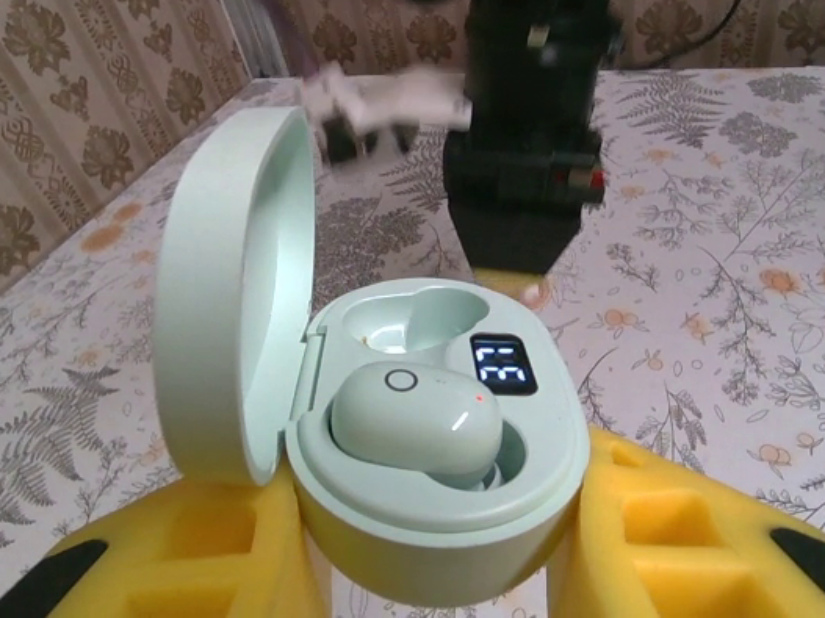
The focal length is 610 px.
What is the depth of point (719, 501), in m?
0.067
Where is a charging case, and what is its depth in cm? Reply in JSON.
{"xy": [223, 340], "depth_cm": 6.0}
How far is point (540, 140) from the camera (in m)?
0.251
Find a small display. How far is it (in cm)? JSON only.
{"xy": [504, 371], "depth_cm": 8.7}
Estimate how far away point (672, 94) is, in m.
0.588
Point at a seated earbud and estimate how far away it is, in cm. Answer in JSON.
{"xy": [404, 415], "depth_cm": 7.0}
